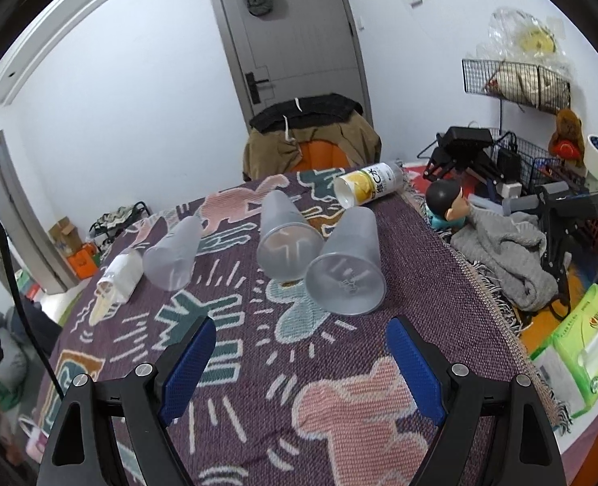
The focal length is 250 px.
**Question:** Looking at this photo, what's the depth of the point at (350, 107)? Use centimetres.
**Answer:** 90.8

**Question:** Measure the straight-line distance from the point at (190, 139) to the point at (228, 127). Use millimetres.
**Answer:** 295

